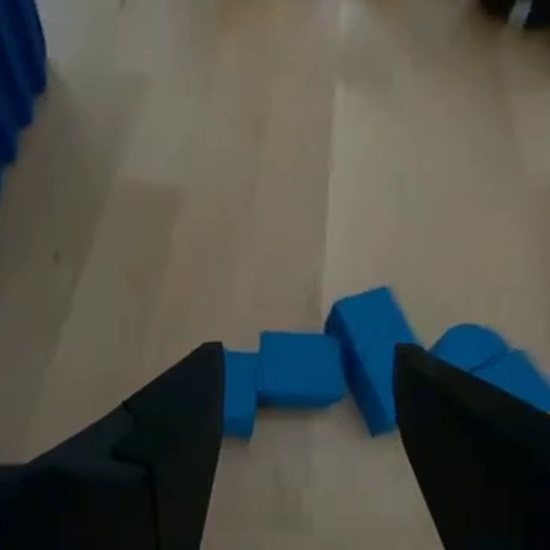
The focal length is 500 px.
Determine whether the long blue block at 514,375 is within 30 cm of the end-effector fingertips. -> yes
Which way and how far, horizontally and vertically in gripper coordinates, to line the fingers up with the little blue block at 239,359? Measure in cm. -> 2.3 cm to the left; 5.1 cm down
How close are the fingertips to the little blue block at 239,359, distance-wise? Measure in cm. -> approx. 11.0 cm
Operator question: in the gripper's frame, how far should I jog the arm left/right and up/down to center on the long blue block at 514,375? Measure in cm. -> 9.9 cm to the right; 5.9 cm down
